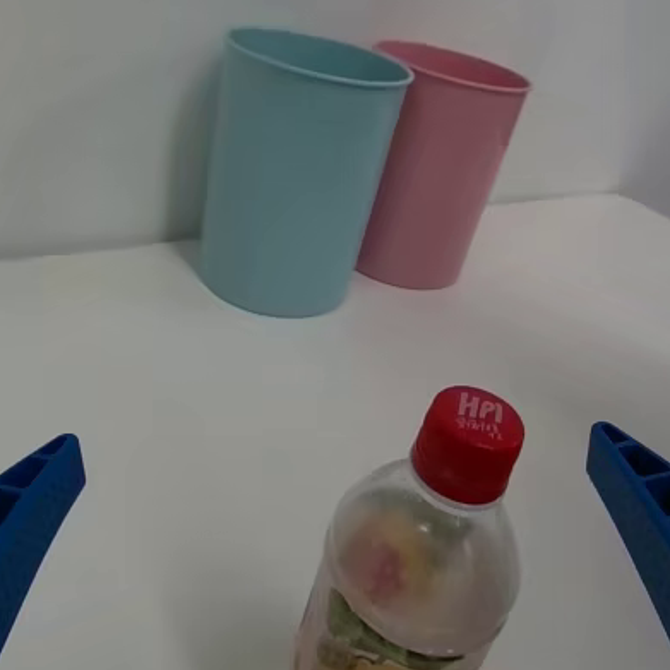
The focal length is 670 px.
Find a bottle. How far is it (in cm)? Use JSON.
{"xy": [400, 622], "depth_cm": 20.9}
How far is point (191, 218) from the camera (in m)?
0.695
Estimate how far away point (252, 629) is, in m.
0.348
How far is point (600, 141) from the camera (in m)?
1.047
